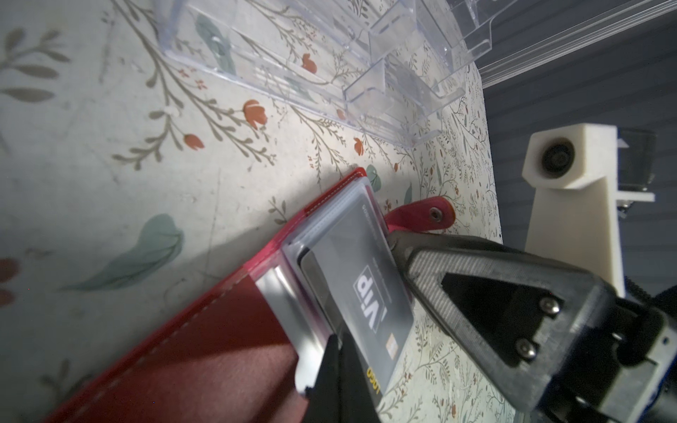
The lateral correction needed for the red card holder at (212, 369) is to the left.
